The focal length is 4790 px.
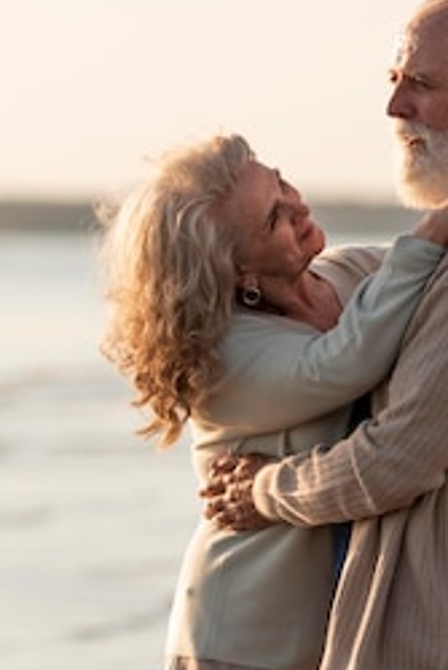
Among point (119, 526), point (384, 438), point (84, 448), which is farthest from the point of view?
point (84, 448)

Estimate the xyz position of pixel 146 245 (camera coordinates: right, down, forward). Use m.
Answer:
(-0.12, -0.14, 7.34)

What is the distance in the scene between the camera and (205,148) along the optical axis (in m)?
7.39

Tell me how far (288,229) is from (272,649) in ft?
2.15

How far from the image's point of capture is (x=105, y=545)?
938 inches

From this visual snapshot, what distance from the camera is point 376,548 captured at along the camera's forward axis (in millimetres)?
7246

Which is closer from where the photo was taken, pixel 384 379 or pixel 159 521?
pixel 384 379

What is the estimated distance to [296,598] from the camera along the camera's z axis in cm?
748

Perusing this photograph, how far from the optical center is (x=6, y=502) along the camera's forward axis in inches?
1082

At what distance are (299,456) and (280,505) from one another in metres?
0.08

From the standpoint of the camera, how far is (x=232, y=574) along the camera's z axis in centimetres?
752

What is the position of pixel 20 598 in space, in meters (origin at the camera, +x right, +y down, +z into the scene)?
(-0.88, 1.14, 20.66)

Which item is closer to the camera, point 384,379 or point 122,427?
point 384,379

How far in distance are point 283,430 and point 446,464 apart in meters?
0.44

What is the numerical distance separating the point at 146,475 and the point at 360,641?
23.2 m

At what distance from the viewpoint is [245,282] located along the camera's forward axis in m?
7.42

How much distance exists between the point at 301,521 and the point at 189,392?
31cm

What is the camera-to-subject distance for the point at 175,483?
2946 centimetres

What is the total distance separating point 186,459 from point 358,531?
23653 millimetres

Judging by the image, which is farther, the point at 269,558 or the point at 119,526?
the point at 119,526

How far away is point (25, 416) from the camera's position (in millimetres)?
37732

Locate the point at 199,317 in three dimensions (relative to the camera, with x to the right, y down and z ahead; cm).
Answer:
(-4, -3, 731)

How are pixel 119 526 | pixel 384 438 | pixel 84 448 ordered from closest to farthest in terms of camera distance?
pixel 384 438, pixel 119 526, pixel 84 448
